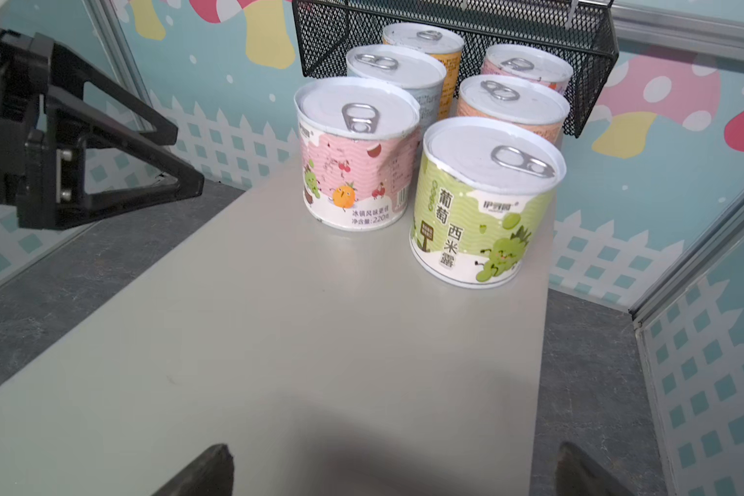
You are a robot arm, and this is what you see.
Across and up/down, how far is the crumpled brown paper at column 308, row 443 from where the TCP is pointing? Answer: I don't see the crumpled brown paper anywhere in the frame.
